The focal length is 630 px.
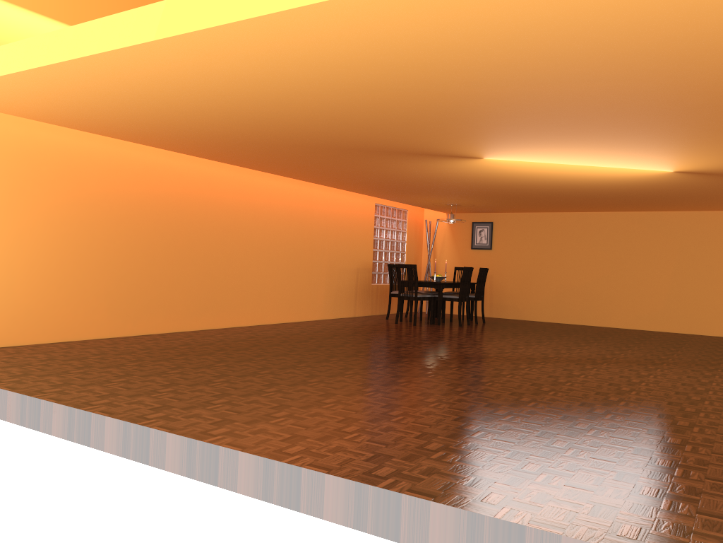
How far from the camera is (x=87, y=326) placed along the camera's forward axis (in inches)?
217

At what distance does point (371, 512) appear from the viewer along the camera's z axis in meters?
2.15

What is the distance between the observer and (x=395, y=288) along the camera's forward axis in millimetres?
9093

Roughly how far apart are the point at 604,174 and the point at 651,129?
77.3 inches

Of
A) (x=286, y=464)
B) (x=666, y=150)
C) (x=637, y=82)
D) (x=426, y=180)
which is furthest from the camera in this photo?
(x=426, y=180)

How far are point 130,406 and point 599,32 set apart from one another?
2.73 m

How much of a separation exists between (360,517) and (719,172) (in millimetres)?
4920

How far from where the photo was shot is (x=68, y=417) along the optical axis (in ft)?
10.1

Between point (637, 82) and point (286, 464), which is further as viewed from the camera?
point (637, 82)

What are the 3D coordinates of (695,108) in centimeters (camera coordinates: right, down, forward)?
(187, -91, 351)

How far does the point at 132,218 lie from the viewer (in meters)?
5.84

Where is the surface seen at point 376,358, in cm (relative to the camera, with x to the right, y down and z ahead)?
(12, 71, 512)

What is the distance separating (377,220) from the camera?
9654 millimetres

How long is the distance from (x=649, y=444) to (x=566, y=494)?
0.92 m

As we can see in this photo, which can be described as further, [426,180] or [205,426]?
[426,180]

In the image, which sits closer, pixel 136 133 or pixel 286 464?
pixel 286 464

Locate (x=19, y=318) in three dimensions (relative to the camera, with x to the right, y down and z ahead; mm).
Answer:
(-2723, 374, 4983)

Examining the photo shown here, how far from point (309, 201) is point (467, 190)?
6.71ft

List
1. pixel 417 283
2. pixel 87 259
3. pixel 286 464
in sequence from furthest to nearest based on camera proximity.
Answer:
1. pixel 417 283
2. pixel 87 259
3. pixel 286 464

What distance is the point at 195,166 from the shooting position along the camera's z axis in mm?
6470

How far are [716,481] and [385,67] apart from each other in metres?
2.26

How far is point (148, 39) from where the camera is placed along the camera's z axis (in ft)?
9.21

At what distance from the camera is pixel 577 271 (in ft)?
31.4
